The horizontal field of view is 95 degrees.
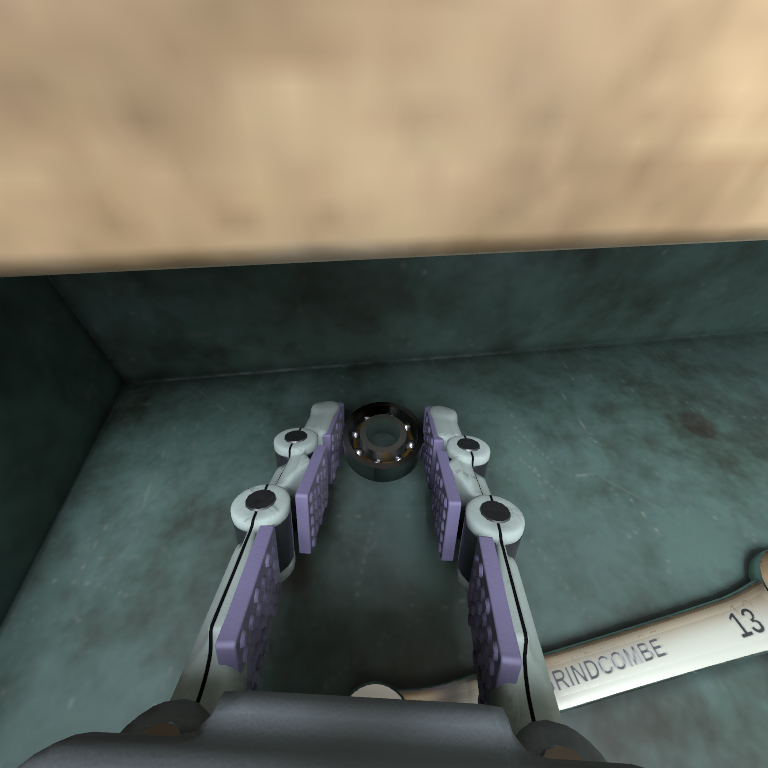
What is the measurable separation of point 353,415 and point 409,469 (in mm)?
34

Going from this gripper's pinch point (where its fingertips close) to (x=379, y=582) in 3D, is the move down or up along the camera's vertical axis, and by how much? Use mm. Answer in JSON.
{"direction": "down", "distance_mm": 43}

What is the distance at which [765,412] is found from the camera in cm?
17.8

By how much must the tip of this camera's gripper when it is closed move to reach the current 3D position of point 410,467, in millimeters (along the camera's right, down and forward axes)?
(12, 9, 10)

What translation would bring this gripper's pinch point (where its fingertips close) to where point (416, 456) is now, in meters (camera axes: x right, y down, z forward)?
(0.014, 0.004, 0.008)

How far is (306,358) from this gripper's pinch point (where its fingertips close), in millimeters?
76

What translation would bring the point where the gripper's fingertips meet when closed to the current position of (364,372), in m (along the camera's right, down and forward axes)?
(-0.010, -0.032, 0.054)

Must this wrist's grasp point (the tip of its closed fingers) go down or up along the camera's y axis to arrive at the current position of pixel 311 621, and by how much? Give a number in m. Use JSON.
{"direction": "down", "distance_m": 0.051}

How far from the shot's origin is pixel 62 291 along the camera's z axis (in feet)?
0.47

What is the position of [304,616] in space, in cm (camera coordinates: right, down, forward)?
(-2.6, 7.6, 11.4)

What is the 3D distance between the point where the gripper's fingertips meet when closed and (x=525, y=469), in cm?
6.5

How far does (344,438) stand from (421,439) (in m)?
0.03

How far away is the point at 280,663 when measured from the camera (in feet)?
0.35

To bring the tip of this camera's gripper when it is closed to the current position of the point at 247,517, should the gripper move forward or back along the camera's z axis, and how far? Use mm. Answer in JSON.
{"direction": "back", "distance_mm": 51}

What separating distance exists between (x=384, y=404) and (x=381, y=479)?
0.03 metres

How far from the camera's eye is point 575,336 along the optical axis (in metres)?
0.20

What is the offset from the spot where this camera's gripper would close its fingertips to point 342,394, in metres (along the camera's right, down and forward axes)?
(-0.021, -0.020, 0.043)

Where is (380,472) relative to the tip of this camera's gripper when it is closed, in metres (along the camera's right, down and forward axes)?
(-0.001, 0.010, 0.004)

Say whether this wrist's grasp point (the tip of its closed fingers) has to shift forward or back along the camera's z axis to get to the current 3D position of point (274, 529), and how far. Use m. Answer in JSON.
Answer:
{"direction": "back", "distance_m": 0.052}

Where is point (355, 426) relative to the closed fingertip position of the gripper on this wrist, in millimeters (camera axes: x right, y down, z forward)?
(-12, -6, 24)
